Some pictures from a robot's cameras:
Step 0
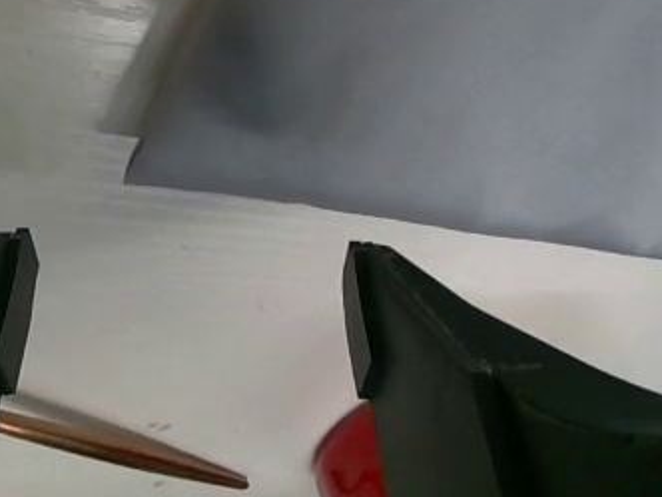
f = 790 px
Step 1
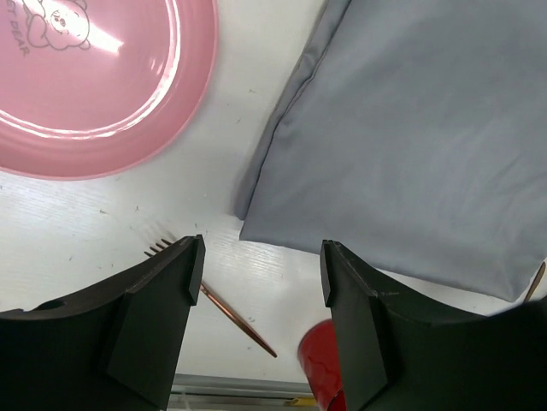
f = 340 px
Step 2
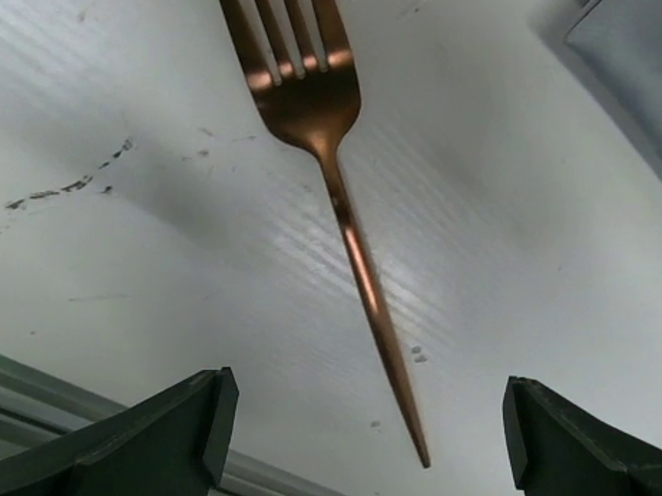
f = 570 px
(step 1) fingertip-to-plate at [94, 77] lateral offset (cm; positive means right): -11.7
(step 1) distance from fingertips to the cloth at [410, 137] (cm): 24.8
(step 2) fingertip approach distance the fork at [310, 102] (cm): 5.0
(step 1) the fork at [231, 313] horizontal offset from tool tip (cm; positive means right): -3.8
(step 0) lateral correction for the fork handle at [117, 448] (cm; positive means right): -2.5
